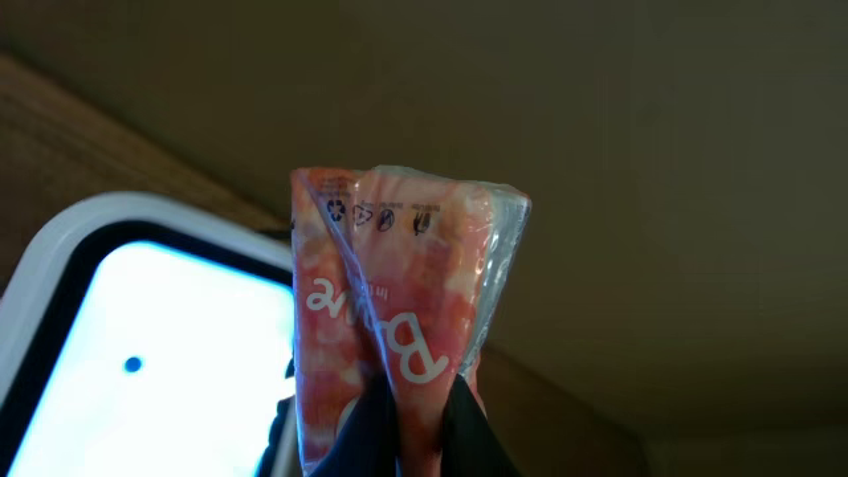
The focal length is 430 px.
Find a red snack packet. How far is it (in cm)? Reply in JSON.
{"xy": [407, 233], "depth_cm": 8.4}
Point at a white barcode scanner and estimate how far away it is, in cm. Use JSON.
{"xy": [149, 302], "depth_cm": 11.7}
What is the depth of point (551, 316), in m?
0.37
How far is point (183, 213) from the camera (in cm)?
12.6
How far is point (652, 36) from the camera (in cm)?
16.4
